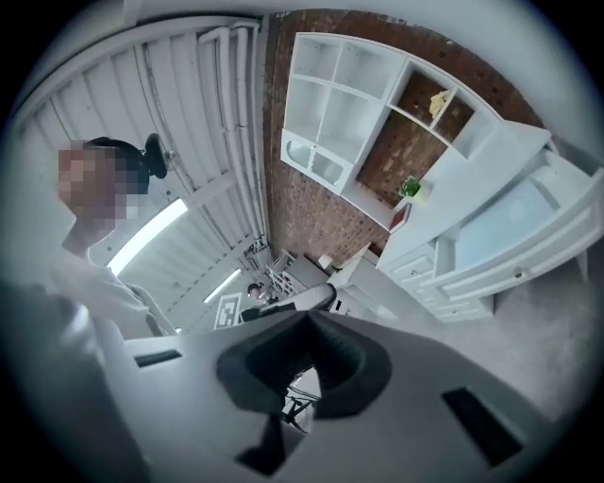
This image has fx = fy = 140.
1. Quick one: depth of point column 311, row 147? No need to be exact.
1.0 m
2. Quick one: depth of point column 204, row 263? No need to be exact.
2.8 m
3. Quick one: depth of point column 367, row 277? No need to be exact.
1.4 m
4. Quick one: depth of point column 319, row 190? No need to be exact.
1.7 m
